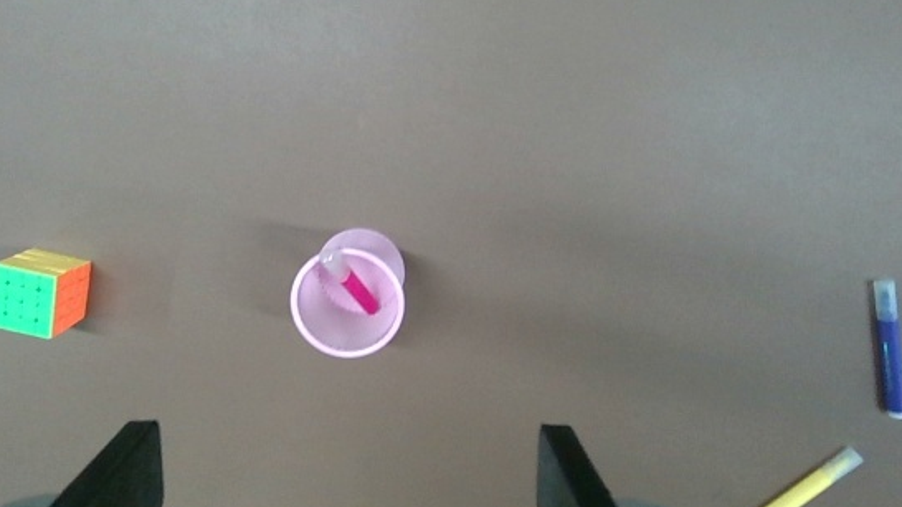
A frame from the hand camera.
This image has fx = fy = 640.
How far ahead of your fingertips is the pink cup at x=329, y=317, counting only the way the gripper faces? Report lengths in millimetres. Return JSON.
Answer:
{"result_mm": 382}
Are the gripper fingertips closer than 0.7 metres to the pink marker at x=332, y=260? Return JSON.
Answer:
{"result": true}
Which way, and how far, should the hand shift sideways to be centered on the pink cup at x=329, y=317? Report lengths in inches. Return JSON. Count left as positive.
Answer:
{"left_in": 1.7}
